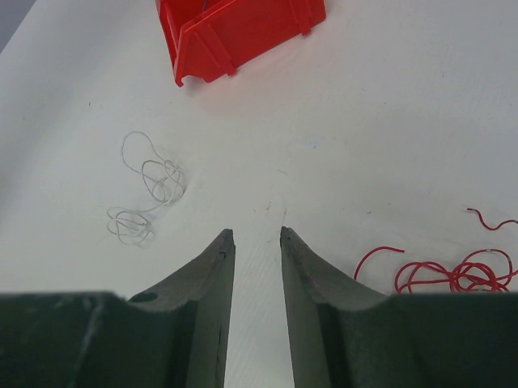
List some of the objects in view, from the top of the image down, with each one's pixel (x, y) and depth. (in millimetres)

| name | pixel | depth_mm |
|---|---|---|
| red plastic crate | [207, 40] | 297 |
| white string | [130, 226] | 331 |
| red string | [468, 276] | 213 |

